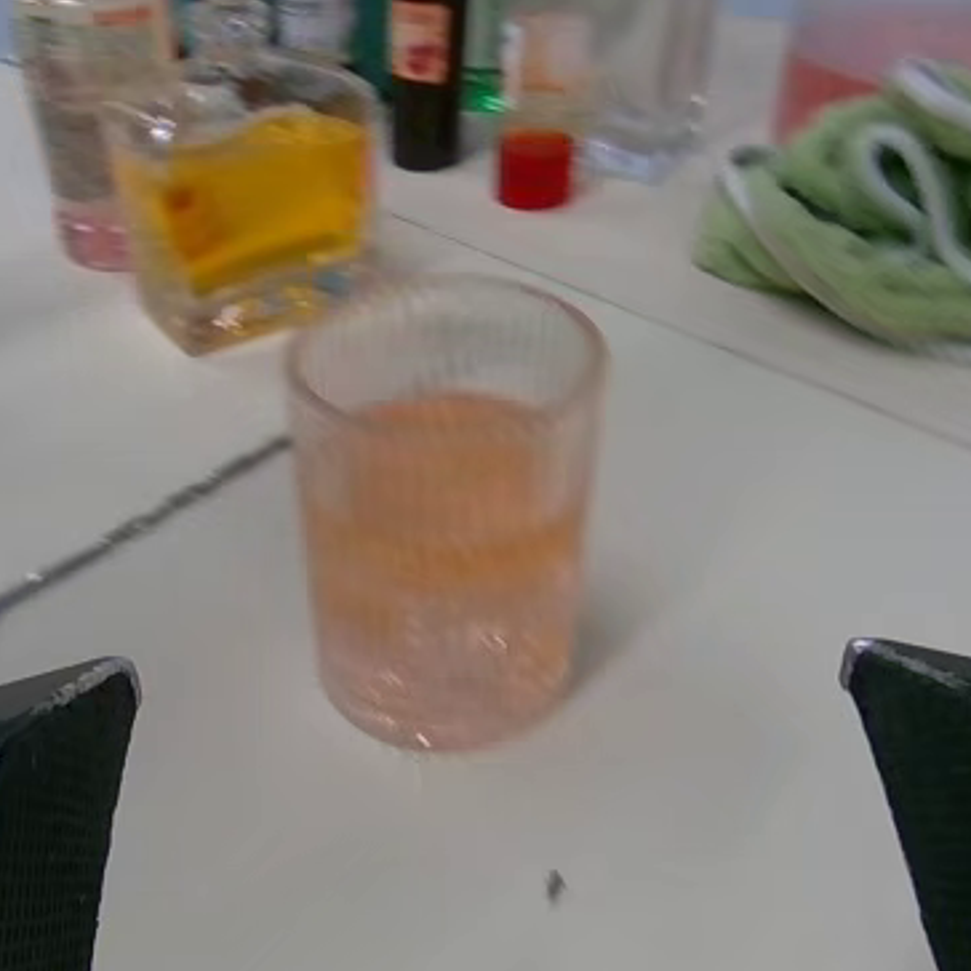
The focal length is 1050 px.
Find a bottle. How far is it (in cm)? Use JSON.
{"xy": [425, 92], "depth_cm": 50.7}
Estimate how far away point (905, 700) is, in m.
0.093
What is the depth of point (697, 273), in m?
0.452
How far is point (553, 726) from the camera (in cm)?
26.8
